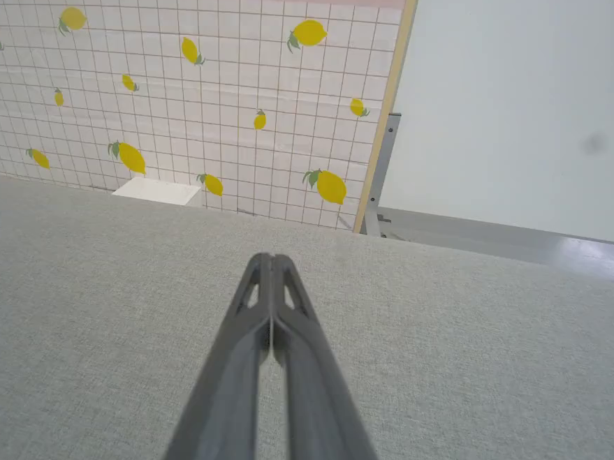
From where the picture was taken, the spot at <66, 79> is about 86.3 cm away.
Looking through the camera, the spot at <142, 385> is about 22.4 cm away.
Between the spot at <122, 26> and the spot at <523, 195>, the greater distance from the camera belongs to the spot at <523, 195>.
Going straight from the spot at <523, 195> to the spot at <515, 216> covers 7.1 cm.
